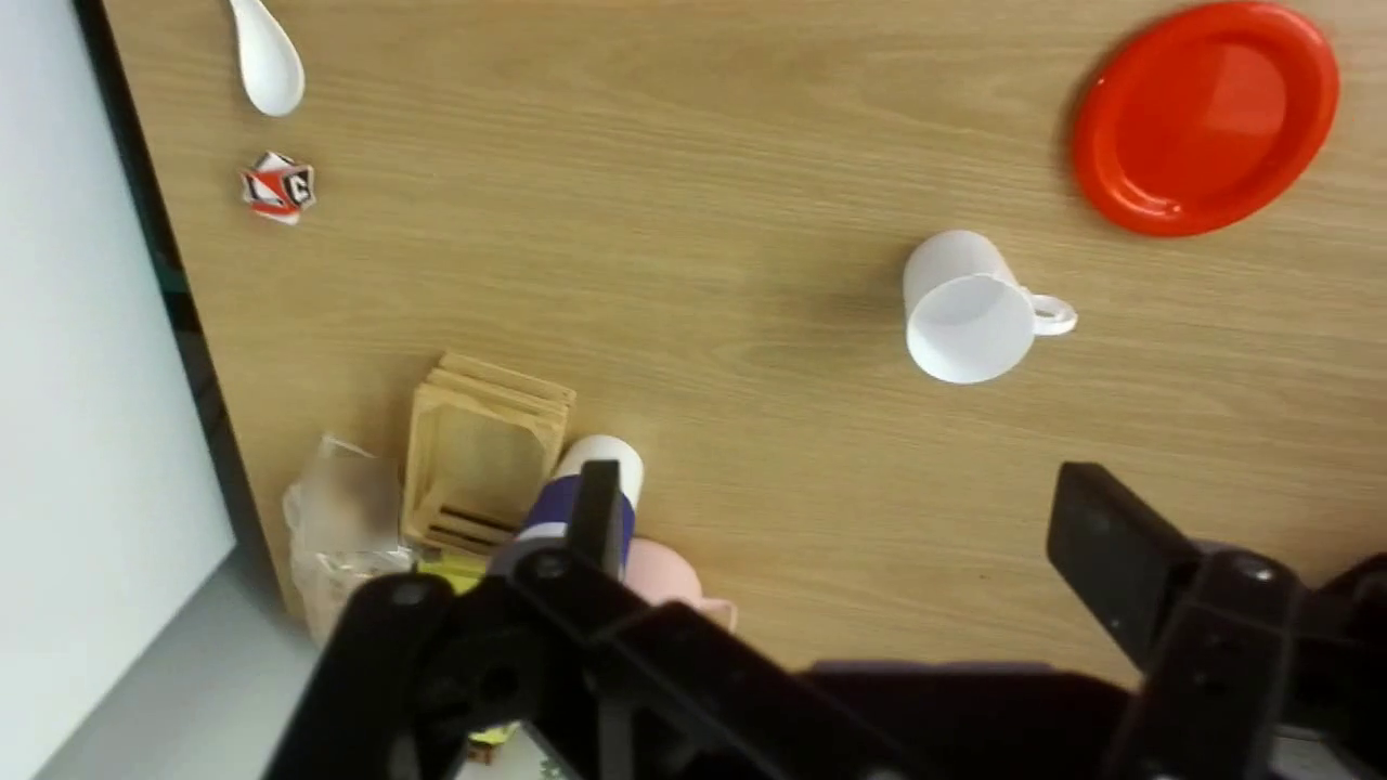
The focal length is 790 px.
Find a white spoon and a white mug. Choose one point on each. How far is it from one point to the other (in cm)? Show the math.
White spoon: at (272, 66), depth ~ 53.4 cm
White mug: at (980, 317), depth ~ 47.8 cm
Gap across the image ~ 48.7 cm
Depth gap = 53.4 - 47.8 = 5.6 cm
Distance = sqrt(gap across the image**2 + depth gap**2) = sqrt(48.7**2 + 5.6**2) = 49.0 cm
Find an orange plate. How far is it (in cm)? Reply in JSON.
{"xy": [1206, 115], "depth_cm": 47.0}
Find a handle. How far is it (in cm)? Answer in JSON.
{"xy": [1057, 317], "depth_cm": 48.9}
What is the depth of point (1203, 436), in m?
0.588
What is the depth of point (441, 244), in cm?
59.2
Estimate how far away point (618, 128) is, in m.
0.528
